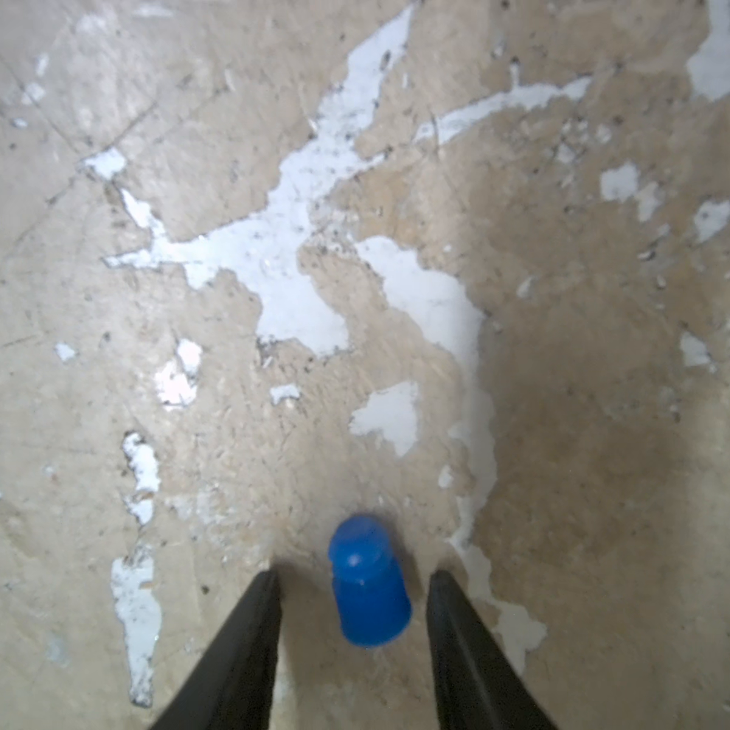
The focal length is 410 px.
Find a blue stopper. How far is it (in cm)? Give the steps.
Location: (372, 599)
Opposite edges: (333, 589), (401, 572)
Apparent size = √((401 - 333)² + (589 - 572)²) = 70 px
Actual size ≈ 1.5 cm
Distance from the camera = focal length × actual size / apparent size = 410 × 1.5 / 70 = 8.8 cm
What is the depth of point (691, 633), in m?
0.108
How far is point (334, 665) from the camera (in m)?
0.105
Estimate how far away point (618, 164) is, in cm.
8.2
